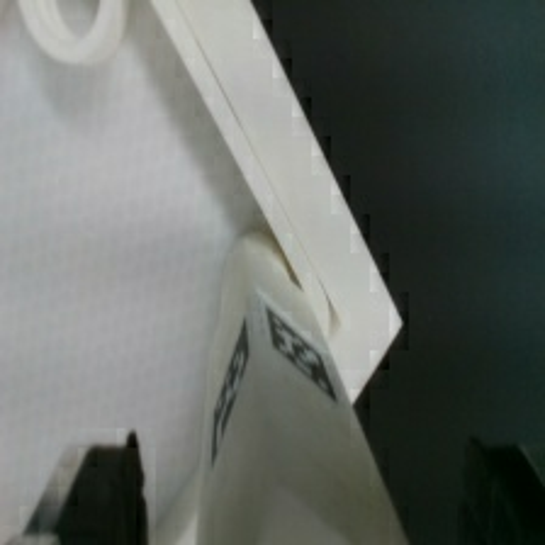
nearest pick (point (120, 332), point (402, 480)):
point (120, 332)
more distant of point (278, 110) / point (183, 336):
point (183, 336)
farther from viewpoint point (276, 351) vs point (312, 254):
point (312, 254)
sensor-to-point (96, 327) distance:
0.17 m
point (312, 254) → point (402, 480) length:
0.10 m
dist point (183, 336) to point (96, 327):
0.04 m
